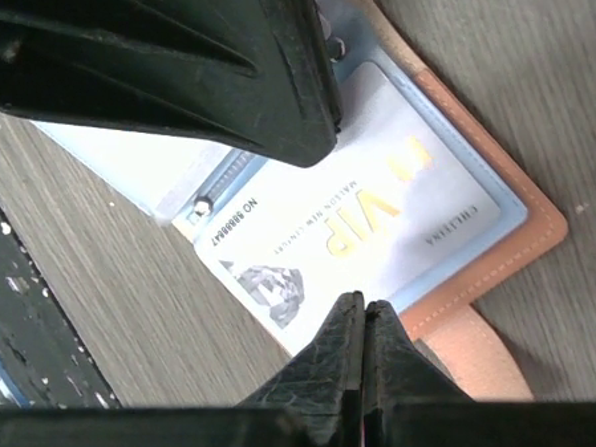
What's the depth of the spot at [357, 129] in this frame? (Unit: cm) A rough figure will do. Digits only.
15
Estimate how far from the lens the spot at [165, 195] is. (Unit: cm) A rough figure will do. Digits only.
19
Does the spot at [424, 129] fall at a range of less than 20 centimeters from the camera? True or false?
True
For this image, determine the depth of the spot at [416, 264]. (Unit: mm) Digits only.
160
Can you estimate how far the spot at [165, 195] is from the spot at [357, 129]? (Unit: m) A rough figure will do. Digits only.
0.07
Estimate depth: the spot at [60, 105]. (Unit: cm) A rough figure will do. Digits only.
12
